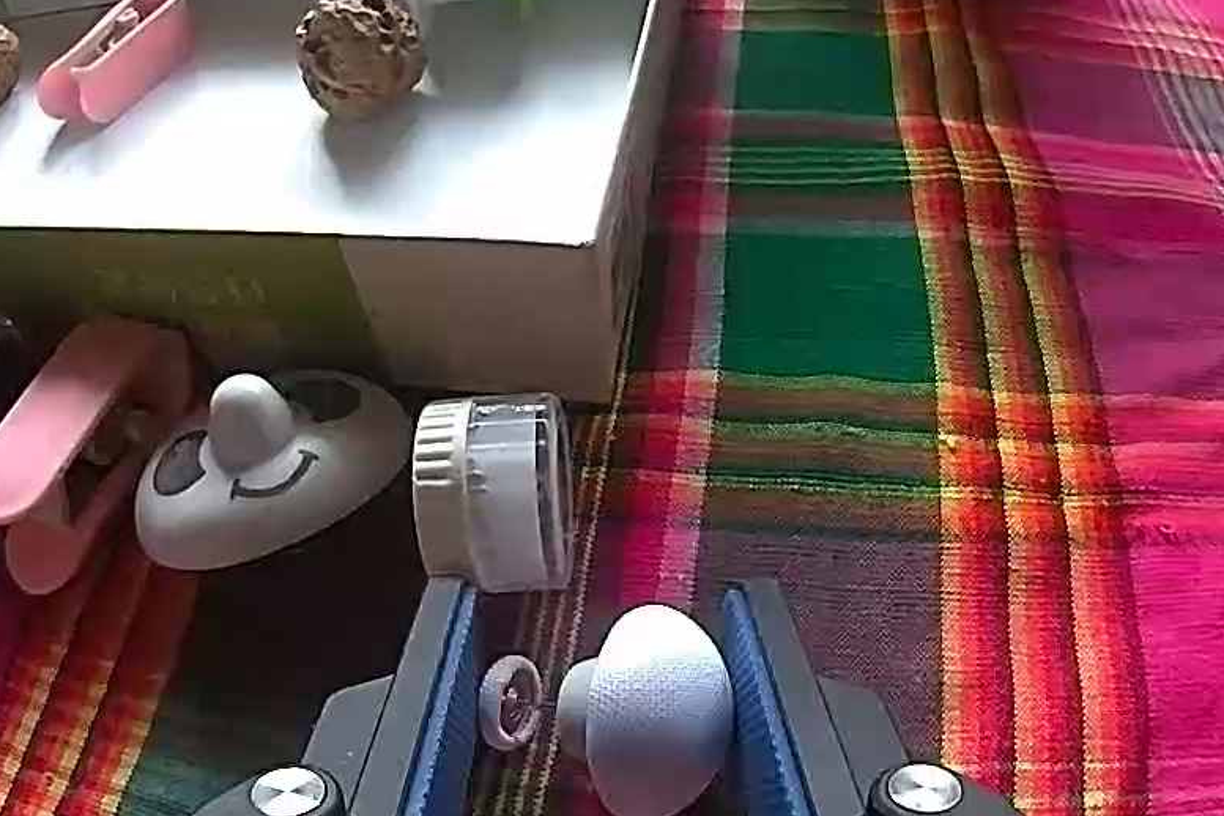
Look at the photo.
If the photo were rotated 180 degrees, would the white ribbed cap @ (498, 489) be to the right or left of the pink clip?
Left
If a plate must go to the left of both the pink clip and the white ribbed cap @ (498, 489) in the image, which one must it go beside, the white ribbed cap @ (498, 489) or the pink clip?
The pink clip
